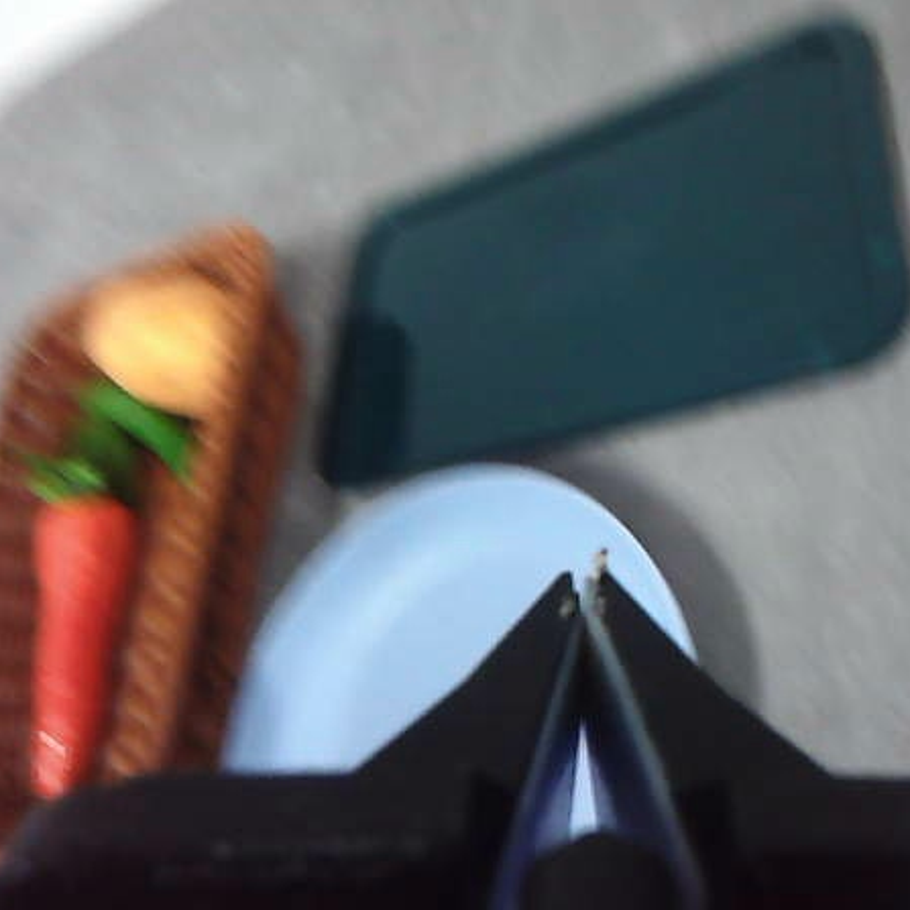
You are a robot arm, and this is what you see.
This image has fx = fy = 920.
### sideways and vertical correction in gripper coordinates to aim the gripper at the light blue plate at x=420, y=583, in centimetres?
left 6.7 centimeters, then down 12.5 centimeters

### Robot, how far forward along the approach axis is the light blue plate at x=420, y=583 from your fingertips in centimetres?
21.9 centimeters

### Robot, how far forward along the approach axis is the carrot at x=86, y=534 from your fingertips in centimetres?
28.7 centimeters

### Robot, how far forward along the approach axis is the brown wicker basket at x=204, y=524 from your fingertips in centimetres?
22.3 centimeters

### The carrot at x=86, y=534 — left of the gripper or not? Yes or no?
yes

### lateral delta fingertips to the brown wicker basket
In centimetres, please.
left 15.1 centimeters

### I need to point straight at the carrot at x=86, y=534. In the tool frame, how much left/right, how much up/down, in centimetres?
left 23.8 centimeters, then down 13.9 centimeters

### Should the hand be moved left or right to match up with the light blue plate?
left

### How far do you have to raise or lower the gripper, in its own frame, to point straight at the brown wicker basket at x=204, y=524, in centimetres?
down 10.0 centimeters

